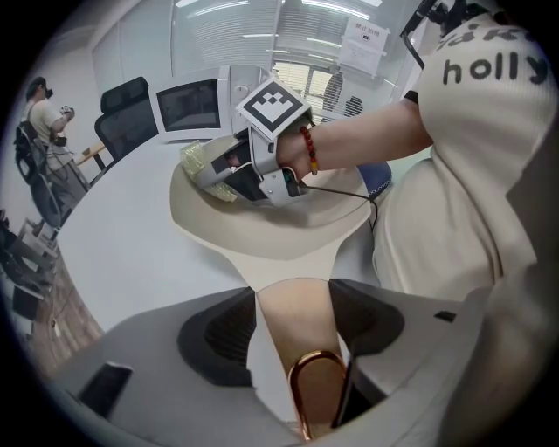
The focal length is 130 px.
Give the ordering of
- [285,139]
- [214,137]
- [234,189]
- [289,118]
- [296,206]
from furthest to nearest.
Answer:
[214,137] → [296,206] → [234,189] → [285,139] → [289,118]

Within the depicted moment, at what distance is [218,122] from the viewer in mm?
352

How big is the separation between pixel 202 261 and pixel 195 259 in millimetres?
13

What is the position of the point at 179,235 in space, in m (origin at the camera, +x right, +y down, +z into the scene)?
(-0.196, 0.027, 0.199)

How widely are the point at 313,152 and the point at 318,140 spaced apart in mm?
17

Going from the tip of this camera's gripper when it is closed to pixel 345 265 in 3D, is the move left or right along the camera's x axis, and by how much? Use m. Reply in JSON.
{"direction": "right", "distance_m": 0.088}

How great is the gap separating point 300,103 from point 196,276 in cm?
26.8

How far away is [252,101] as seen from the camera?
0.115 meters

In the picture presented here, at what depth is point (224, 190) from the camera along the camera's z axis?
191 millimetres

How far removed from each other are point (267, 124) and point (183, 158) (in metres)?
0.146

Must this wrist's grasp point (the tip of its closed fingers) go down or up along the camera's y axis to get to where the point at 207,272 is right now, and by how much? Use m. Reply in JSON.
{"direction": "down", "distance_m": 0.026}

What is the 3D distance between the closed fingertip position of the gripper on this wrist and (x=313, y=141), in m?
0.165

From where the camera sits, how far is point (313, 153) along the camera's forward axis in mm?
161

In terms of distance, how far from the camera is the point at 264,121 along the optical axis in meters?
0.121

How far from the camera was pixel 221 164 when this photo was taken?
15.4cm

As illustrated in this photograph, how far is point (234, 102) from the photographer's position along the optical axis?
30.3 centimetres

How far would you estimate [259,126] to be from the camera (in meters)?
0.122

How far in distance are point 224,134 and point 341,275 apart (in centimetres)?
52.7

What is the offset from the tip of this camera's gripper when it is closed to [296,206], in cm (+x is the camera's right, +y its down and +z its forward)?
(1.0, -8.1, 14.7)

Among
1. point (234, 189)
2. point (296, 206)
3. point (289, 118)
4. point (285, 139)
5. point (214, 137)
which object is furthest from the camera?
point (214, 137)

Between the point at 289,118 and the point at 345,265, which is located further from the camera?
the point at 345,265

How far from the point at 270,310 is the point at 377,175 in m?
0.461

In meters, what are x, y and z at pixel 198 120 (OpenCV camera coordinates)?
(-0.311, -0.354, 0.342)

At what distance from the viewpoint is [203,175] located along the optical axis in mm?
167

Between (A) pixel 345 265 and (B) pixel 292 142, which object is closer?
(B) pixel 292 142

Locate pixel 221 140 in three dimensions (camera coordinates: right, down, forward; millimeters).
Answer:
(-134, -163, 227)

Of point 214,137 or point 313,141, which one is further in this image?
point 214,137
